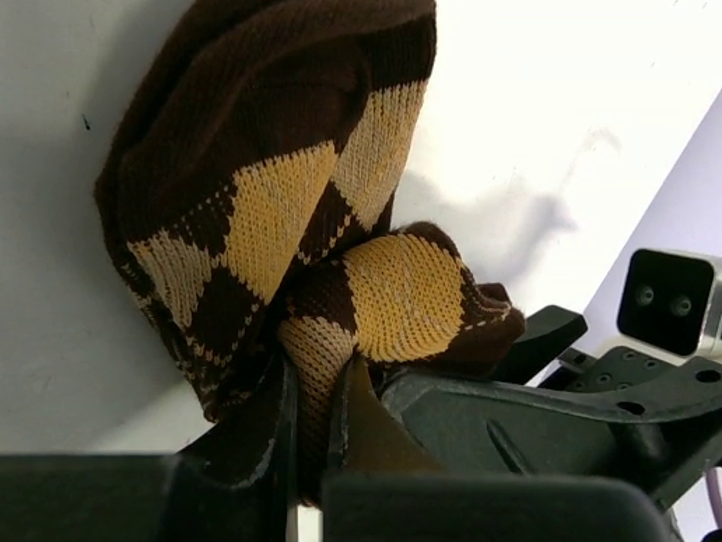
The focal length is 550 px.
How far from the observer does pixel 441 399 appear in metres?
0.146

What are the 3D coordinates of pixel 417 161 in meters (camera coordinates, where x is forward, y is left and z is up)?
(0.176, -0.018, 0.034)

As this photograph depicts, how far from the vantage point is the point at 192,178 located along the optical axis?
3.76 inches

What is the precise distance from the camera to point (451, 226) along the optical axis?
0.219m

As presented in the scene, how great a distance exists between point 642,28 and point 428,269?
0.210 meters

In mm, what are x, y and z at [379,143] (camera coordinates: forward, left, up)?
(128, -4, 29)

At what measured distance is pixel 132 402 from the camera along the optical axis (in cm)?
13.2

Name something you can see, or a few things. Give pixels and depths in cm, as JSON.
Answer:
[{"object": "argyle sock", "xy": [280, 195], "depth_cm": 10.5}]

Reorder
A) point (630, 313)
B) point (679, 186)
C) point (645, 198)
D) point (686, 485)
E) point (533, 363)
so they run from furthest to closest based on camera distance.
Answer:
1. point (679, 186)
2. point (645, 198)
3. point (630, 313)
4. point (533, 363)
5. point (686, 485)

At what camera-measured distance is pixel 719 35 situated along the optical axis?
15.62 inches

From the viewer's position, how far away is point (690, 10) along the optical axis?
1.021ft

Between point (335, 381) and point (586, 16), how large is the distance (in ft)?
0.591

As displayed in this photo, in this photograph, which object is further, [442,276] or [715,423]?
[715,423]

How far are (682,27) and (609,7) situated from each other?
0.411 feet

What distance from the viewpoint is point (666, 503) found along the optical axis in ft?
0.538

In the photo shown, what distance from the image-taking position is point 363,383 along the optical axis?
0.115m

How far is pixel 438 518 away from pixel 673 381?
179 millimetres

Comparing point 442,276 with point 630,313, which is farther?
point 630,313
